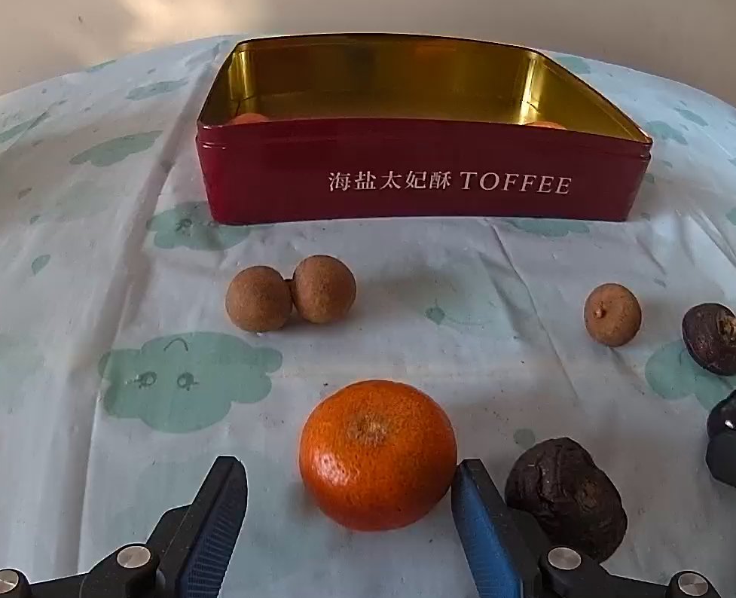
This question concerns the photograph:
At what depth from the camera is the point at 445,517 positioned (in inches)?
4.77

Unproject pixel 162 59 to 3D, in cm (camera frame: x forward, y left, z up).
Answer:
(42.4, 21.9, 26.9)

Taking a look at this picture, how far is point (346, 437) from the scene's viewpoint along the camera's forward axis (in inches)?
4.22

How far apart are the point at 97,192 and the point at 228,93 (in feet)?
0.342

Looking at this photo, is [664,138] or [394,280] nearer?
[394,280]

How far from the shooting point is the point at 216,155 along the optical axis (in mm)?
189

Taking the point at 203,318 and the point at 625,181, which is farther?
the point at 625,181

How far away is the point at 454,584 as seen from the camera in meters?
0.107

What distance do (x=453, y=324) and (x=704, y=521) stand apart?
0.122 metres

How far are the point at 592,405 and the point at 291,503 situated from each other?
0.357 ft

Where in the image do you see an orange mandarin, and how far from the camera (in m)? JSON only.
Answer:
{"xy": [377, 456], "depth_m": 0.103}

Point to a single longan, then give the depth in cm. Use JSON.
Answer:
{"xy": [612, 313], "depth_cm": 15.8}

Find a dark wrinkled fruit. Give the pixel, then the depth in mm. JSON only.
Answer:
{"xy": [566, 499], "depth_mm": 99}

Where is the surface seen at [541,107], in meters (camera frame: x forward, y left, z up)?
(0.335, -0.140, 0.157)

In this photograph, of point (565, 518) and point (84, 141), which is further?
point (84, 141)

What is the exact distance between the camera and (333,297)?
0.160 m

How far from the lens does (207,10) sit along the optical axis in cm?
53.5

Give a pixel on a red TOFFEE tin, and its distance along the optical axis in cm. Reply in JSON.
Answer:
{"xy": [420, 187], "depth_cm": 21.2}

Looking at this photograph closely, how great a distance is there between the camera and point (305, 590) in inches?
4.12

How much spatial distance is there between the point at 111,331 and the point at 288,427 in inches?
3.37

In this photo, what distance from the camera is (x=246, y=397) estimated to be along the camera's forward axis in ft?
0.484
